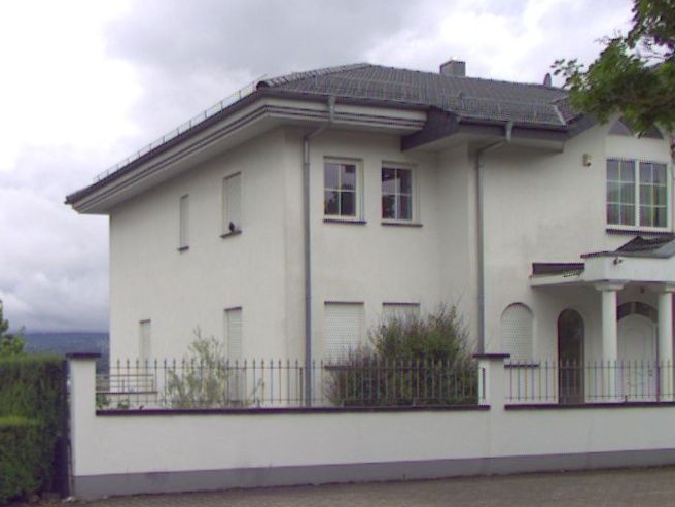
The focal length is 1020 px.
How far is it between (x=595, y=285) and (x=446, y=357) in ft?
17.3

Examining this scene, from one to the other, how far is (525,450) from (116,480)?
643 cm

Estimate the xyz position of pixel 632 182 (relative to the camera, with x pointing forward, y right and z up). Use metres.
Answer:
(24.68, 6.42, 1.44)

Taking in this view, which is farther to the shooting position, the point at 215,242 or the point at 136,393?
the point at 136,393

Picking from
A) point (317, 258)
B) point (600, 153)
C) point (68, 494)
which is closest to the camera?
point (68, 494)

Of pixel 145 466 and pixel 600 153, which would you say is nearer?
pixel 145 466

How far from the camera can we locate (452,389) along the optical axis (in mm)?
19344

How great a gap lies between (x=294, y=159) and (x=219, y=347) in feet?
16.0

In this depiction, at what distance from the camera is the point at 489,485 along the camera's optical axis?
47.6 feet

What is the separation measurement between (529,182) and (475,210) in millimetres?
1469

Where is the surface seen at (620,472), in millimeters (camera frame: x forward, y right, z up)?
(16344, 4239, -3233)

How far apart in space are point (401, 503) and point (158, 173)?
567 inches

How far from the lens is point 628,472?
16322 millimetres

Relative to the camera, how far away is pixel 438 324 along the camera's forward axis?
19646mm

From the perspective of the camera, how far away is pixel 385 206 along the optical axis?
2196 centimetres

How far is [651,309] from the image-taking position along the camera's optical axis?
956 inches

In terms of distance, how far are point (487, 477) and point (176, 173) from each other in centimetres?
1287

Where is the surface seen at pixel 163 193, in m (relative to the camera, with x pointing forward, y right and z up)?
(26.71, -4.58, 1.54)

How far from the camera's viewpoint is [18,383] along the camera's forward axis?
13.4 m

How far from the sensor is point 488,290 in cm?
2172

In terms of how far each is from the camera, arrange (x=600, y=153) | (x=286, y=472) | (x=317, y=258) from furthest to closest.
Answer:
(x=600, y=153), (x=317, y=258), (x=286, y=472)

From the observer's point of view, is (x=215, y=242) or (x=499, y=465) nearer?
(x=499, y=465)

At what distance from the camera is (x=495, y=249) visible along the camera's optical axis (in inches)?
865
